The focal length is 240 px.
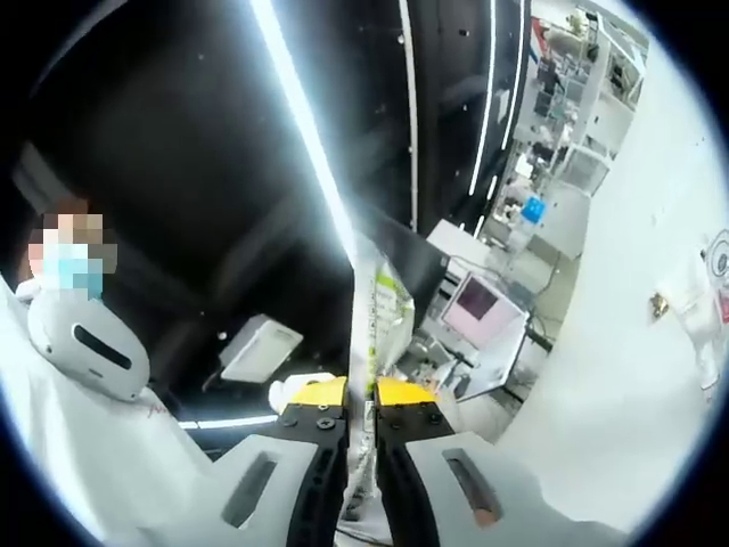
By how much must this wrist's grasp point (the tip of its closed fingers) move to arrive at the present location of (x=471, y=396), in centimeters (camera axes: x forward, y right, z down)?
(53.2, 34.9, 34.5)

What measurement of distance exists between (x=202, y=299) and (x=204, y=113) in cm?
182.0

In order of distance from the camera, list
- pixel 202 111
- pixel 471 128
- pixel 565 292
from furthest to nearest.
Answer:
pixel 471 128 > pixel 565 292 > pixel 202 111

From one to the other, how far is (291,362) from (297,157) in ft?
10.55

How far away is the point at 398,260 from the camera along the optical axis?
2.489 ft

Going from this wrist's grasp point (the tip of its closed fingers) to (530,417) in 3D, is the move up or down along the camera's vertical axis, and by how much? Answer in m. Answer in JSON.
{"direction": "down", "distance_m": 0.303}

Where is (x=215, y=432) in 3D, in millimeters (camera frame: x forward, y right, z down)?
(2806, -2400, 2625)

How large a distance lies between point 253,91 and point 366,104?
121.4 cm

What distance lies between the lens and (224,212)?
193.1cm

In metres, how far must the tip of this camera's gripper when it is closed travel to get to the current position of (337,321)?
4.17

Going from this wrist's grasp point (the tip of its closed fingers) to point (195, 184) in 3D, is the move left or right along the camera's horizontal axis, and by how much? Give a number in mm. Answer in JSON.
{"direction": "left", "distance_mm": 1414}

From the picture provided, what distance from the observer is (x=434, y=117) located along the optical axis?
2.84 metres

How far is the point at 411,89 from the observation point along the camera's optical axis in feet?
7.34

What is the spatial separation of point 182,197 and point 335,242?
2.00 m

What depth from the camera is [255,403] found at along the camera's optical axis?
142.14 inches

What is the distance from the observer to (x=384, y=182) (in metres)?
3.11

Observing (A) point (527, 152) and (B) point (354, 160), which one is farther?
(A) point (527, 152)

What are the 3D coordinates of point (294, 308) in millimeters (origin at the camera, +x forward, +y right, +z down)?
(3272, -932, 482)

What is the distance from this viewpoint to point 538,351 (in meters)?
1.66

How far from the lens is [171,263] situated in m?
1.73

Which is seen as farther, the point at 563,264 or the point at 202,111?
the point at 563,264

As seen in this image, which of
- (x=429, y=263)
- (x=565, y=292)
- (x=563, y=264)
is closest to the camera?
(x=429, y=263)

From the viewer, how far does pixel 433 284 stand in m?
0.72

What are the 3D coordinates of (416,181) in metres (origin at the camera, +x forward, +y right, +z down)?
(3.521, 0.864, -1.441)

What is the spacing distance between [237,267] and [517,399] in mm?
2872

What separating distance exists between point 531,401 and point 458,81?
13.400ft

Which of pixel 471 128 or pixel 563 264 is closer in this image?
pixel 563 264
